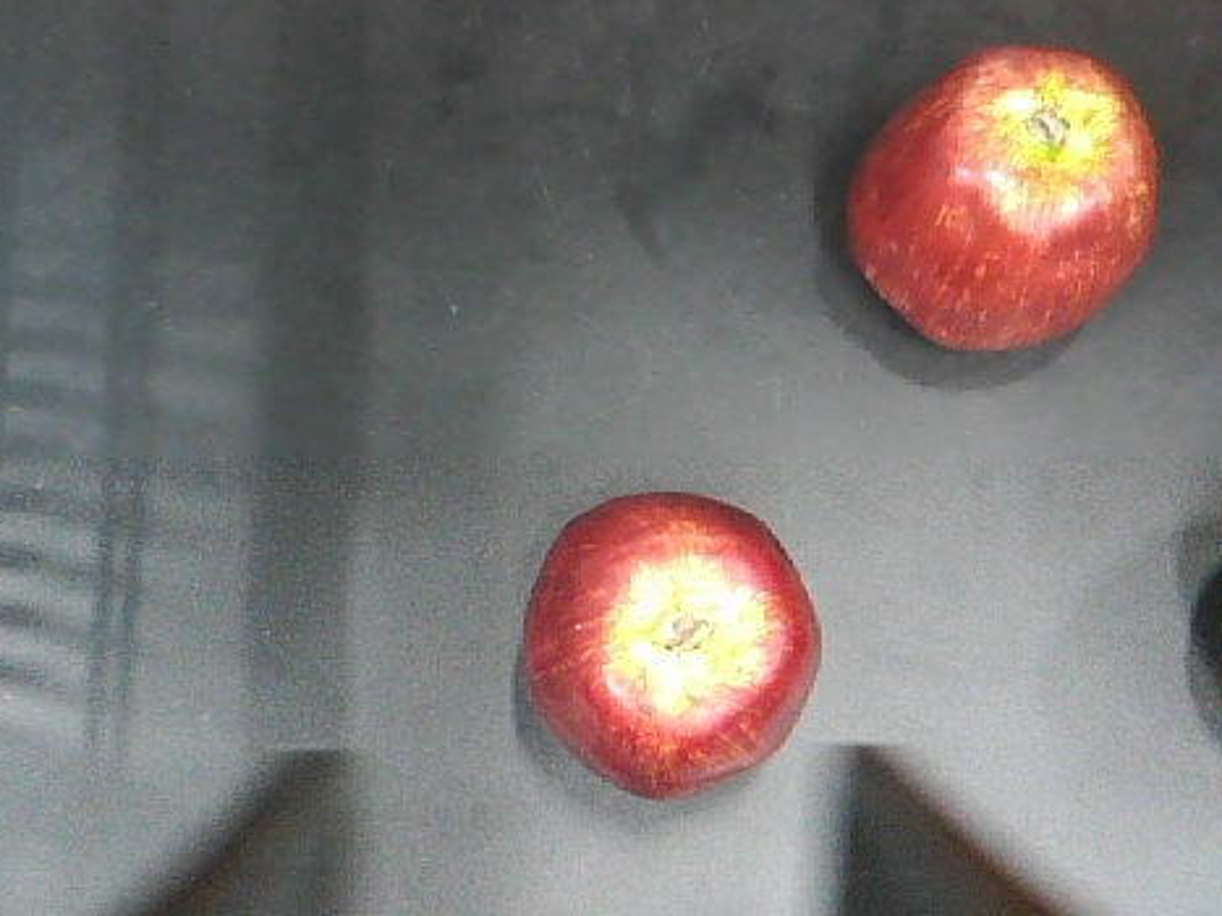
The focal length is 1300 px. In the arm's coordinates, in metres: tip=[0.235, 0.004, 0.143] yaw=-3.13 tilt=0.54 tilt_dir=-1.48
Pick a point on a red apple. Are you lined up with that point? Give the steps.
Red apple: at (673, 637)
Where the gripper would land: (610, 784)
Gap right in the picture ≈ 0.014 m
Gap up in the picture ≈ 0.033 m
Picture right, in the arm's axes = (cos(yaw), sin(yaw)) = (cos(-3.13), sin(-3.13)) = (-1.000, -0.012)
Picture up, in the arm's axes = (-sin(yaw), cos(yaw)) = (0.012, -1.000)
Move = gap right × picture right + gap up × picture up = 0.014 × (-1.000, -0.012) + 0.033 × (0.012, -1.000) = (-0.014, -0.033) m
New position = tip + move = (0.235, 0.004) + (-0.014, -0.033) = (0.221, -0.029) m
Distance to move = √((-0.014)² + (-0.033)²) = 0.036 m
Lined up (within 0.02 m)? 0.036 ≥ 0.02, so no
